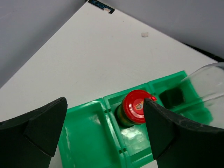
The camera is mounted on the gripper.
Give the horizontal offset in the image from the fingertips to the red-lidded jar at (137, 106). 5.9 centimeters to the right to line up with the red-lidded jar at (137, 106).
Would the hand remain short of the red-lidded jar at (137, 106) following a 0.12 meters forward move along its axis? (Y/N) N.
